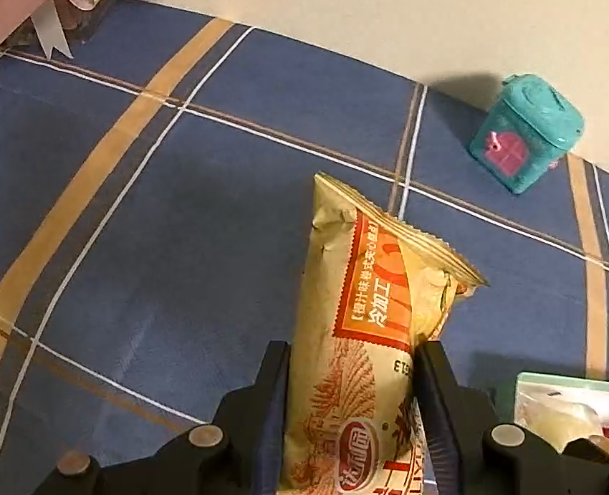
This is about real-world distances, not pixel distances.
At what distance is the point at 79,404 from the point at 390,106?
36.8 cm

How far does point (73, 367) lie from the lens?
23.3 cm

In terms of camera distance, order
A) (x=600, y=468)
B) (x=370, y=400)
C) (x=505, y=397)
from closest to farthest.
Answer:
(x=600, y=468), (x=370, y=400), (x=505, y=397)

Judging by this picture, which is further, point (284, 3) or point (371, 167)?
point (284, 3)

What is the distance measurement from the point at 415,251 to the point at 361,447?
0.06 metres

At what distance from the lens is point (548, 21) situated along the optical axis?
0.35m

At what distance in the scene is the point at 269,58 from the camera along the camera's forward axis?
413 millimetres

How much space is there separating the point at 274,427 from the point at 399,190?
28.9cm

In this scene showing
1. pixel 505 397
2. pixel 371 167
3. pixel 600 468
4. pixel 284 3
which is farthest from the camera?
pixel 284 3

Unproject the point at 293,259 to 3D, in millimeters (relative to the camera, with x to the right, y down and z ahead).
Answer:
(-8, 8, 303)

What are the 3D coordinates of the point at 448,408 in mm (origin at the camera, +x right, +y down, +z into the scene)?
(30, 35, 86)

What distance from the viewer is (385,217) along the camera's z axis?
122mm

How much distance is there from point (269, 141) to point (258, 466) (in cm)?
30.7

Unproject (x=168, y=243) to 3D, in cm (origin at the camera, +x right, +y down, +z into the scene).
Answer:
(-9.3, -0.2, 28.9)

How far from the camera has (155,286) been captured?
272 millimetres

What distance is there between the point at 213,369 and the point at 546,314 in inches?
10.30

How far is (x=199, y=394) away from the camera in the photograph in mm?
244

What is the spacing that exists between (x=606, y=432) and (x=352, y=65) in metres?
0.42

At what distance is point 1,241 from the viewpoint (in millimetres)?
260

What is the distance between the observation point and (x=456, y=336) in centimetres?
29.5

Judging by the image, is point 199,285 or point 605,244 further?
point 605,244

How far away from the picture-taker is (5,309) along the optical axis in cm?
23.8

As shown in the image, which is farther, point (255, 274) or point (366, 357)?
point (255, 274)
